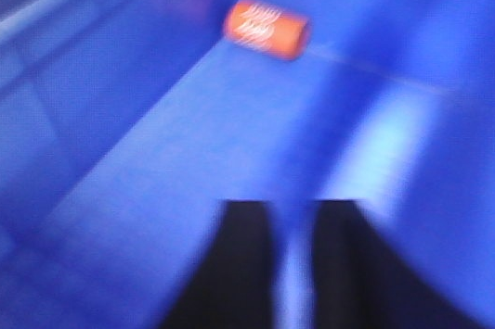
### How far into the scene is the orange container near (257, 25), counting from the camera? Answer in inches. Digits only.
19.0

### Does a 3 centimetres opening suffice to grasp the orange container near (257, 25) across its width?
no

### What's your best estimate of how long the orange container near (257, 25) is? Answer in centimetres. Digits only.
9.0

